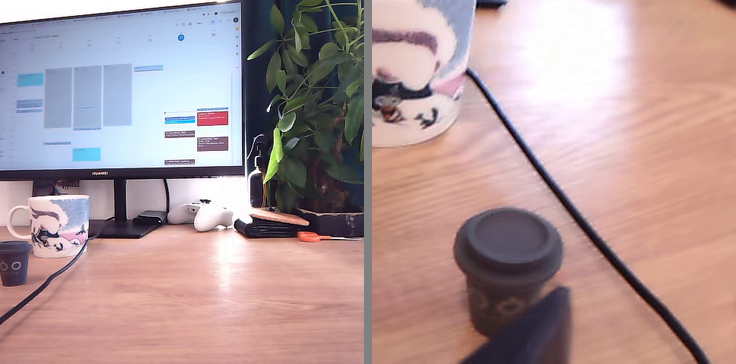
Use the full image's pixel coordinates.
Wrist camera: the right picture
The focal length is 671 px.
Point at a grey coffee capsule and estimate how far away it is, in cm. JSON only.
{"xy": [506, 266], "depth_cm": 20.7}
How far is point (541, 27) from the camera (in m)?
0.43
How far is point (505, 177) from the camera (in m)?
0.30
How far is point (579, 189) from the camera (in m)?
0.31
